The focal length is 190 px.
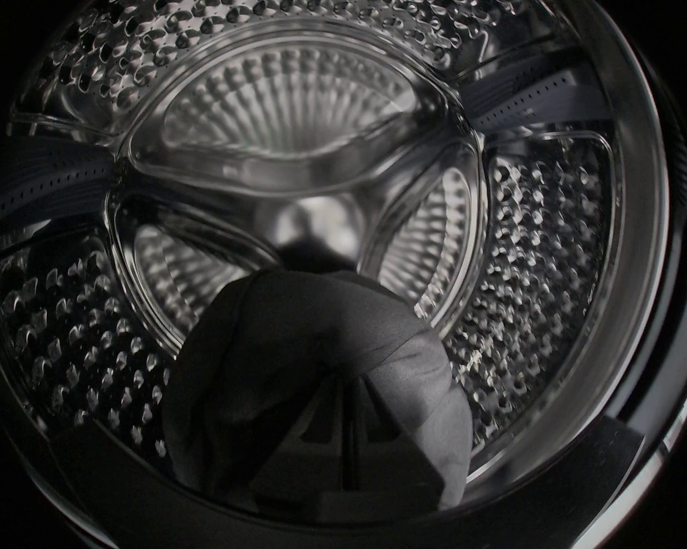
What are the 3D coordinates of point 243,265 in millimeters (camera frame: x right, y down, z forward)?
(-91, -8, 158)

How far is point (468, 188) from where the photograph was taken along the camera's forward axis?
0.221 metres

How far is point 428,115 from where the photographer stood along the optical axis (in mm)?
166

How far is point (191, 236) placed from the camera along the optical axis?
14.4cm

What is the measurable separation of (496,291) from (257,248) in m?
0.311

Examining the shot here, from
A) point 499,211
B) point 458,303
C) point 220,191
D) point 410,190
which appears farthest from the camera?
point 458,303

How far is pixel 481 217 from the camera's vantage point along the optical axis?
235 mm

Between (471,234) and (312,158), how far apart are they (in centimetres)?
25.1

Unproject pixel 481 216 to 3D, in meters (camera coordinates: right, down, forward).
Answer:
(0.211, -0.088, 0.234)

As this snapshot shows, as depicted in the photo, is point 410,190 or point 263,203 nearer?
point 263,203

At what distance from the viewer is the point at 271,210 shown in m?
0.148

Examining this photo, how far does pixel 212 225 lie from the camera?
14.5cm

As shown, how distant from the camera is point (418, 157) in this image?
17.0cm

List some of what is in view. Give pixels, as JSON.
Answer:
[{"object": "steel drum", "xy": [544, 236]}, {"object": "dark garment", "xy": [286, 336]}]

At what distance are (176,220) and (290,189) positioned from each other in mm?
116

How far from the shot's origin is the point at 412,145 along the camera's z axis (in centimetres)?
16.4

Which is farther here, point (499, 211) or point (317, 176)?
point (499, 211)

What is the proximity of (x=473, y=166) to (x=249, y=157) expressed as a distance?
10.99 inches
